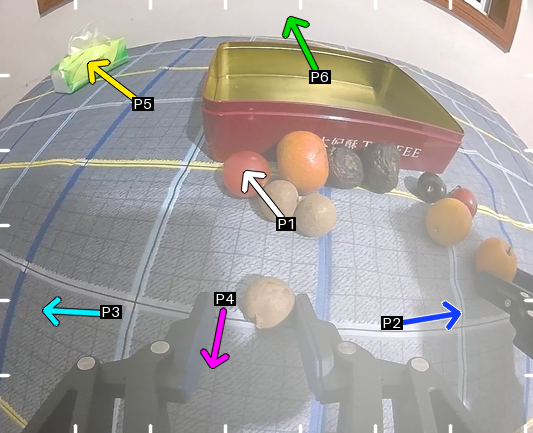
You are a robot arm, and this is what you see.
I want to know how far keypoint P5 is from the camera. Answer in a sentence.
The depth is 291mm.
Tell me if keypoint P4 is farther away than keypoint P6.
No.
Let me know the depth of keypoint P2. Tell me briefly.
Around 125mm.
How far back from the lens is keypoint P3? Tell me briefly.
106mm from the camera.
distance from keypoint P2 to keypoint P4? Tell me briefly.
Estimated: 159mm.
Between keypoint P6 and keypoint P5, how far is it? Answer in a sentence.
It's about 493mm.
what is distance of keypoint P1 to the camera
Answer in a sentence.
It's 151mm away.
